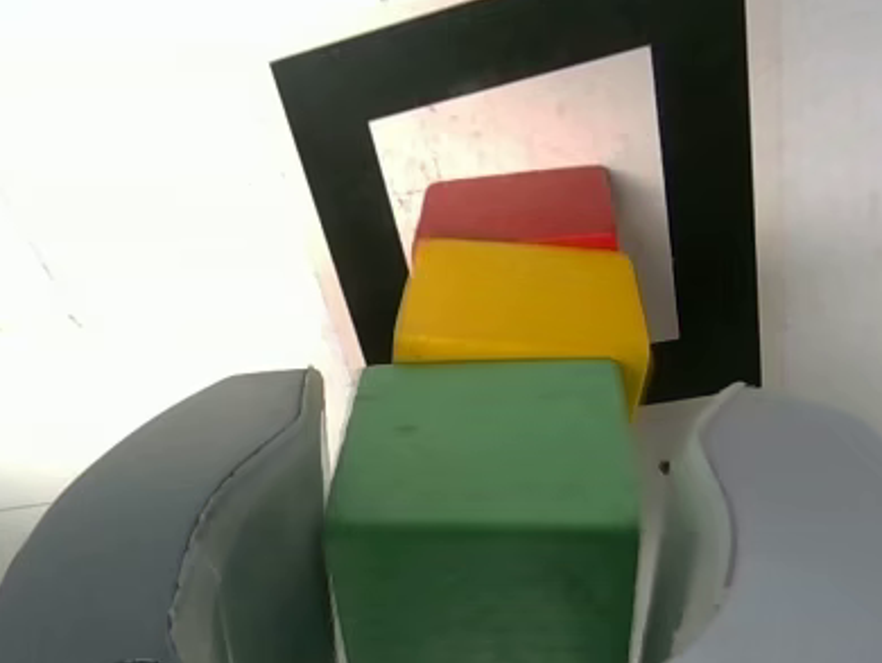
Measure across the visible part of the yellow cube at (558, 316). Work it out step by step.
True span ~ 4.1 cm
Edges: (409, 286), (648, 335)
Span in the image = sqrt((648 - 409)**2 + (335 - 286)**2) = 244 px
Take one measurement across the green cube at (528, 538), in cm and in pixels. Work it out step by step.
True span ~ 3.8 cm
Edges: (326, 538), (638, 538)
Span in the image = 638 - 326 = 312 px
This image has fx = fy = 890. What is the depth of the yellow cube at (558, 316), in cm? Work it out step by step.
Depth = focal length * true span / span in the image = 890 * 4.1 / 244 = 15.0 cm
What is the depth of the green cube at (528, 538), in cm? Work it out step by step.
Depth = focal length * true span / span in the image = 890 * 3.8 / 312 = 10.8 cm
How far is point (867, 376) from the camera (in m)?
0.21
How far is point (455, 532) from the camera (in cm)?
10.9
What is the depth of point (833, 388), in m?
0.22
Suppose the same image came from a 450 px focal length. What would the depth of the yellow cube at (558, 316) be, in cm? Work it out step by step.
Depth = focal length * true span / span in the image = 450 * 4.1 / 244 = 7.6 cm
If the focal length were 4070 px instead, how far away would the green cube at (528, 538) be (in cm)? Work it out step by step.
Depth = focal length * true span / span in the image = 4070 * 3.8 / 312 = 49.6 cm
